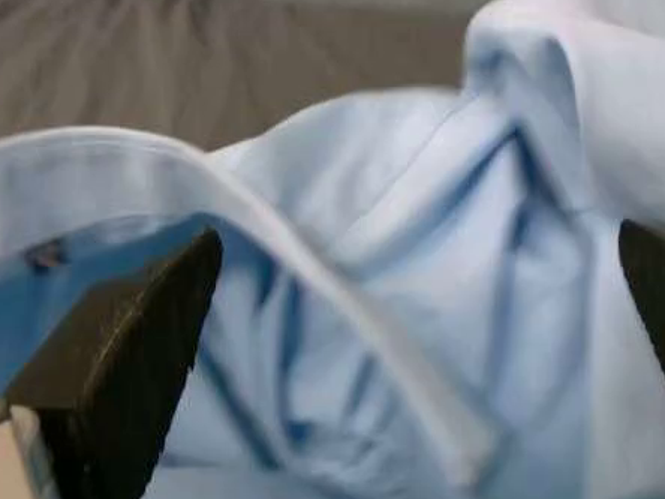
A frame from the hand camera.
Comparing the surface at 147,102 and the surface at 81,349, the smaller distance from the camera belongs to the surface at 81,349.
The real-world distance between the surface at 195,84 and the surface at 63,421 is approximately 44.1 cm.
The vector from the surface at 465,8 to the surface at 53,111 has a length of 40.9 cm.
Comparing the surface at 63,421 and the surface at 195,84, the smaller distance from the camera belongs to the surface at 63,421.
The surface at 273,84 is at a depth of 45.2 cm.
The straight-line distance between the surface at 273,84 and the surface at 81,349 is 38.9 cm.
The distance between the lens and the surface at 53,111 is 50.3 cm.
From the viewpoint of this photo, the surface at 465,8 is 44.9 cm away.
